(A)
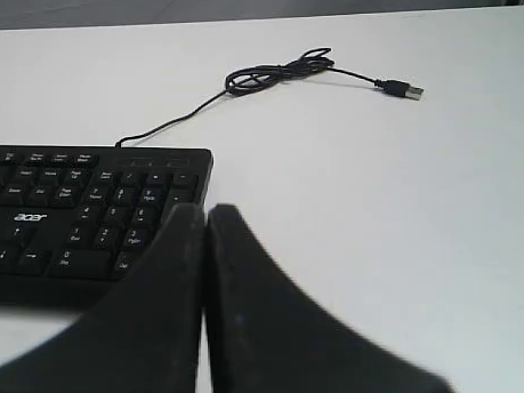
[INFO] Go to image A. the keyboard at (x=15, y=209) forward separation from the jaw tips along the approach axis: 245 millimetres
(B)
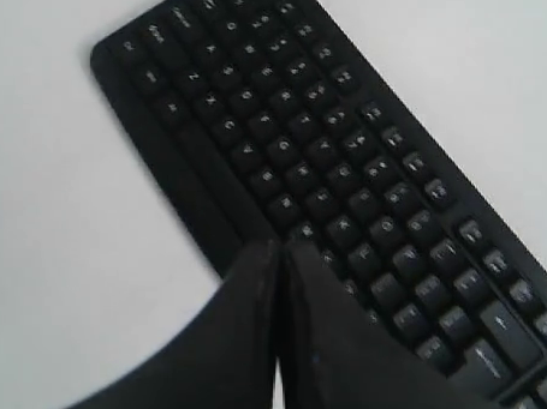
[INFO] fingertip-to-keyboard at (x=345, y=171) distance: 220 millimetres
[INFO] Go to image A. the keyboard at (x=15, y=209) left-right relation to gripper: left
